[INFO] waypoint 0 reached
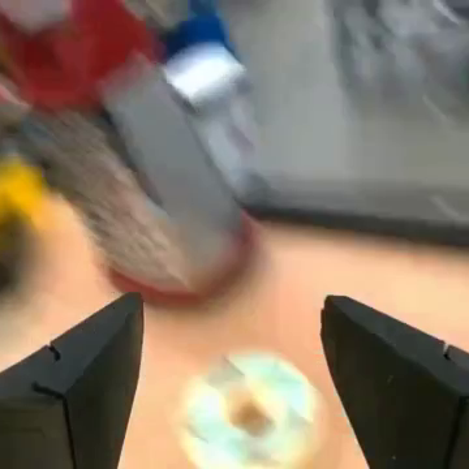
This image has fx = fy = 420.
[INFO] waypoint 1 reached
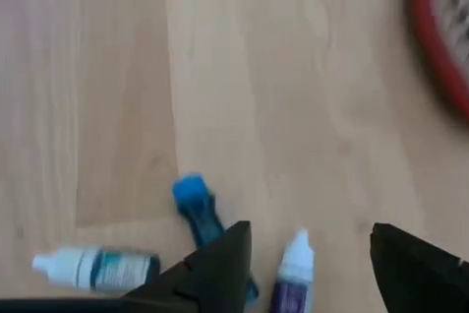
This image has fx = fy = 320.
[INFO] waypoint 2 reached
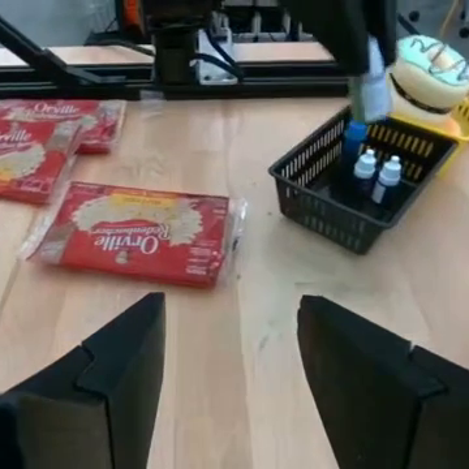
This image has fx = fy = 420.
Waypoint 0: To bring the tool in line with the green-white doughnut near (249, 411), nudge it right.
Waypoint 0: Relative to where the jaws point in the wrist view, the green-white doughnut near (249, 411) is 12 cm down.
